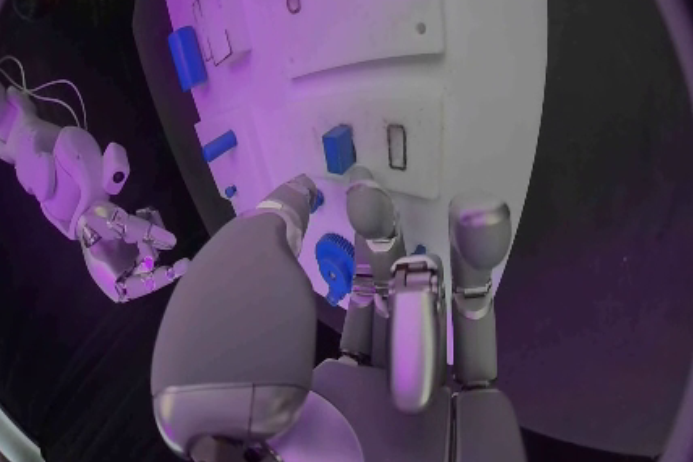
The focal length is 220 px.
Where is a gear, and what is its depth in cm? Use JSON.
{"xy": [329, 261], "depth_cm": 21.0}
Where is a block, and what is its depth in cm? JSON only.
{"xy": [335, 145], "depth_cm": 12.6}
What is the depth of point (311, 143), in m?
0.16
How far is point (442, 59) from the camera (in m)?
0.09
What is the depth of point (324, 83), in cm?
13.5
